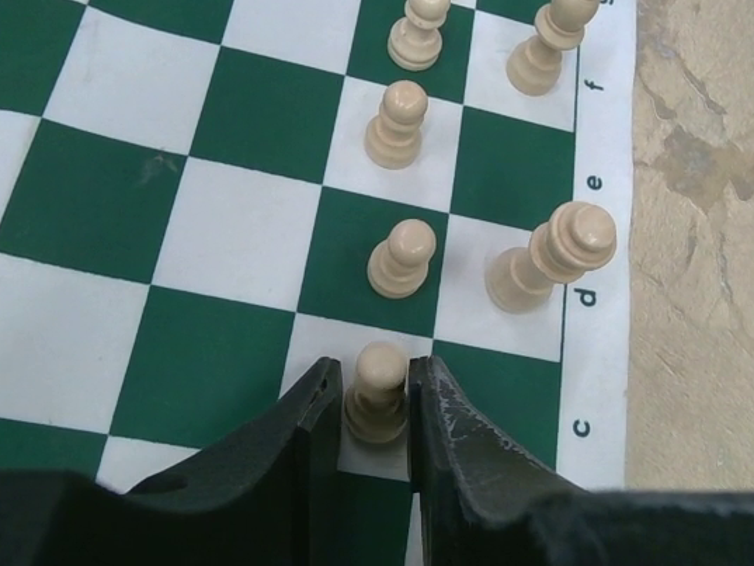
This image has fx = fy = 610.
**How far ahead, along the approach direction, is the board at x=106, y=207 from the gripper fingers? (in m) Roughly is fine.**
0.03

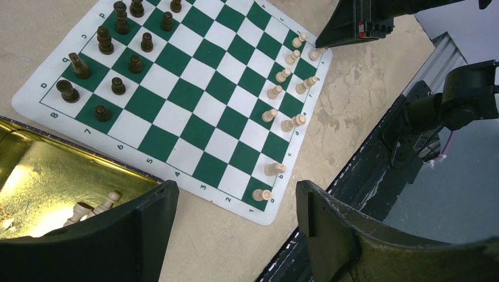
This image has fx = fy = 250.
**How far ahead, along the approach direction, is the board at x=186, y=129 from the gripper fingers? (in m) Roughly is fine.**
0.15

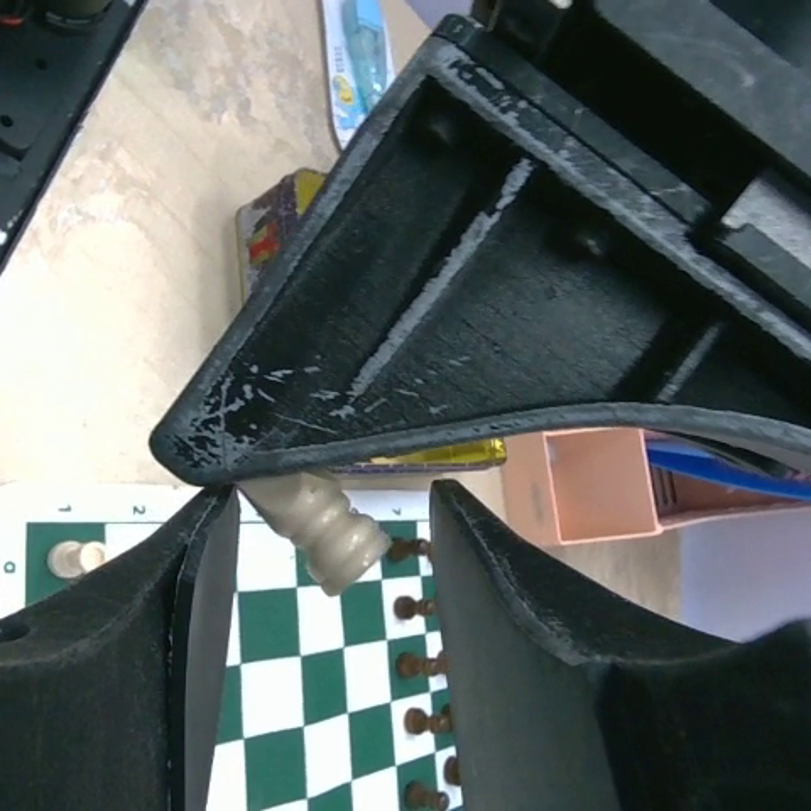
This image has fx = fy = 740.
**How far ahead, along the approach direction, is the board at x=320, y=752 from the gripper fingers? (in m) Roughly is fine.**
0.03

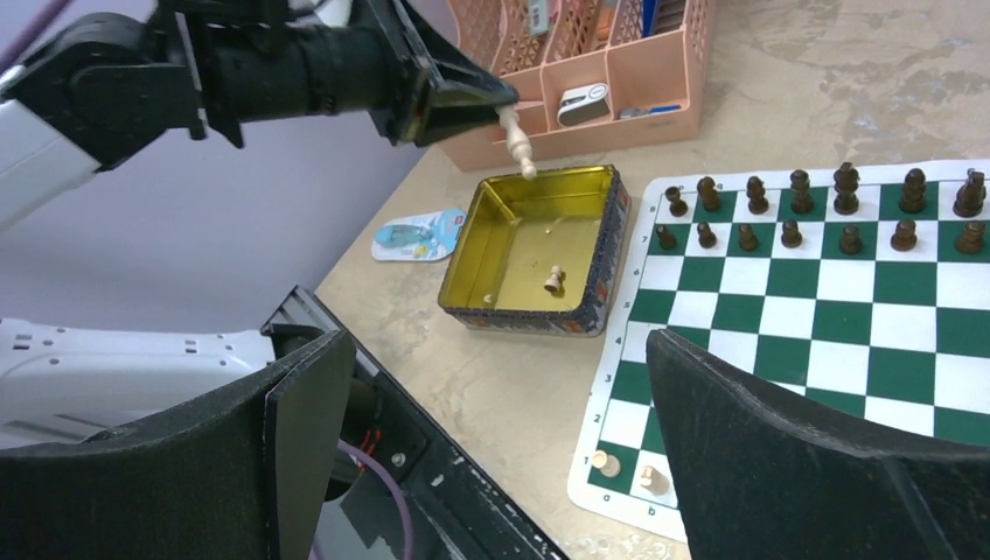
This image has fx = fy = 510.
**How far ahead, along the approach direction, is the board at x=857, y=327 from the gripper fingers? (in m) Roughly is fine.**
0.13

